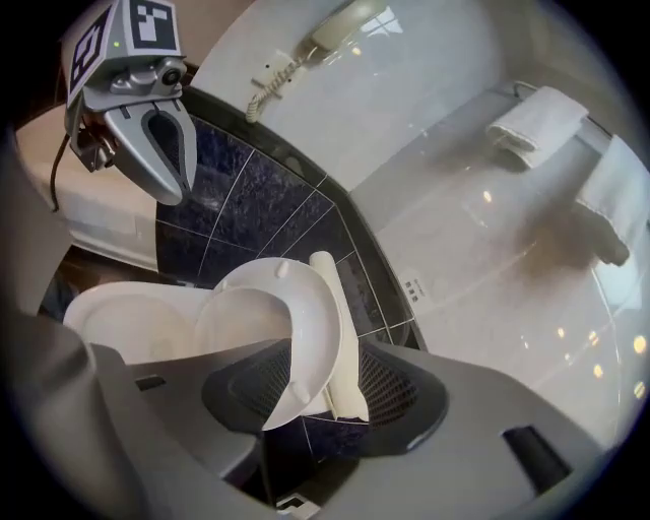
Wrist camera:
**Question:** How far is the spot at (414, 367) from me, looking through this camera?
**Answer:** 6.1 cm

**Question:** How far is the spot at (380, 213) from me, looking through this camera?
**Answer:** 41.8 cm

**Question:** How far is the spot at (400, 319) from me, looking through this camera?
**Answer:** 31.3 cm

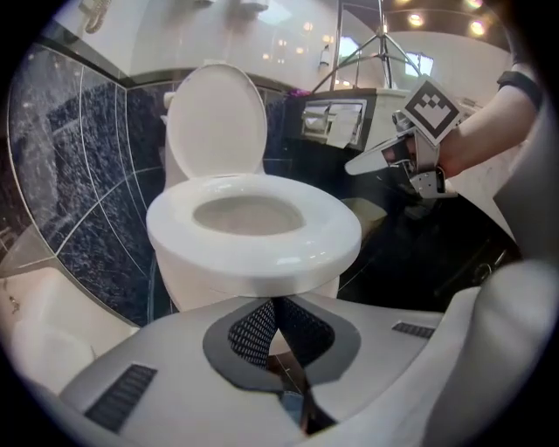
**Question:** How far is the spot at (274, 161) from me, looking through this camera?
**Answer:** 80.6 cm

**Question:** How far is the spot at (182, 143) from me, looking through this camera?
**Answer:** 33.6 cm

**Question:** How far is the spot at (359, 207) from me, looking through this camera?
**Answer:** 74.2 cm

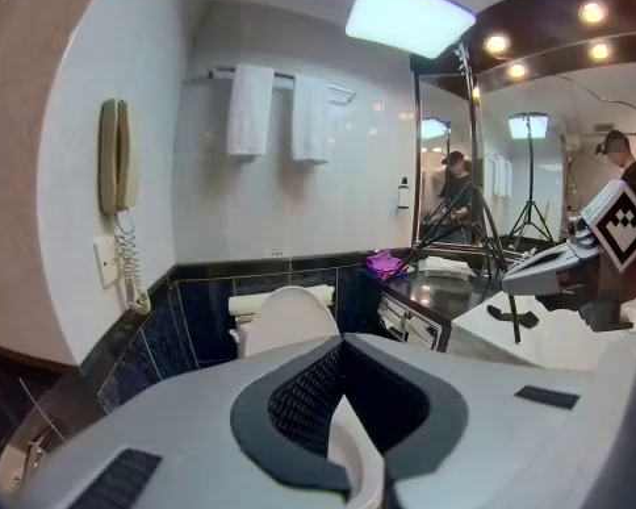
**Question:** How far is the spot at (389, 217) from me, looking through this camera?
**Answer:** 97.4 cm

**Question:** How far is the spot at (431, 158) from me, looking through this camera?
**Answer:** 96.2 cm

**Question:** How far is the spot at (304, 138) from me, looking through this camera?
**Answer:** 66.5 cm

